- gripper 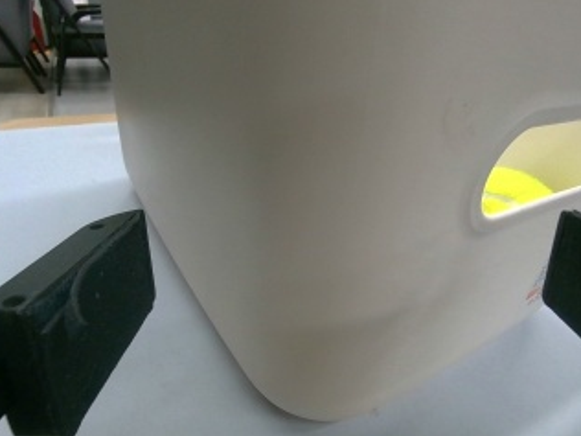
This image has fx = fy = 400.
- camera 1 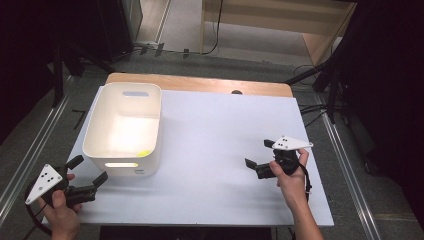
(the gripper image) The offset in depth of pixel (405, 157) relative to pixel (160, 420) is -67 millimetres.
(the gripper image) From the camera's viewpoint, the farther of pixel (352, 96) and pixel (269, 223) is pixel (269, 223).
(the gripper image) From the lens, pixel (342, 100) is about 87 millimetres away.
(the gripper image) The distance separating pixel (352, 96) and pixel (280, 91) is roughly 16 millimetres.
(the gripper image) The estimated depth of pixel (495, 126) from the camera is 107 millimetres.
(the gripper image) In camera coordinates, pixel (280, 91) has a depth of 91 millimetres.
